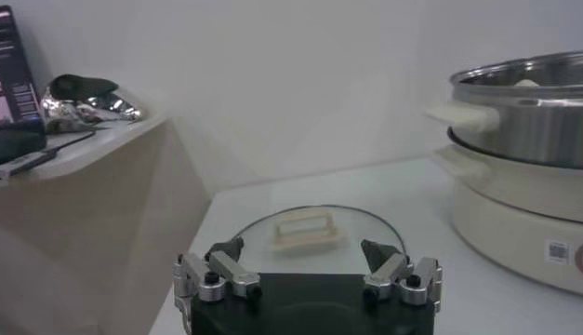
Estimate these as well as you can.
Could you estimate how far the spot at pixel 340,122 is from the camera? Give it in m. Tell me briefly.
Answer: The spot at pixel 340,122 is at a depth of 0.701 metres.
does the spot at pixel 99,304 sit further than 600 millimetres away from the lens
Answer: Yes
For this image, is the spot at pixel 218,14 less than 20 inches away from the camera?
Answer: No
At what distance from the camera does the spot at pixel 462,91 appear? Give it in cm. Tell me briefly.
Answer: Seen from the camera, the spot at pixel 462,91 lies at a depth of 35.3 centimetres.
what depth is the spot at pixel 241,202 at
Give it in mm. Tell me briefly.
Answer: The distance between the lens and the spot at pixel 241,202 is 656 millimetres.
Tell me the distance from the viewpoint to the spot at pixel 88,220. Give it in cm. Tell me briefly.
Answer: Relative to the camera, the spot at pixel 88,220 sits at a depth of 78.3 centimetres.
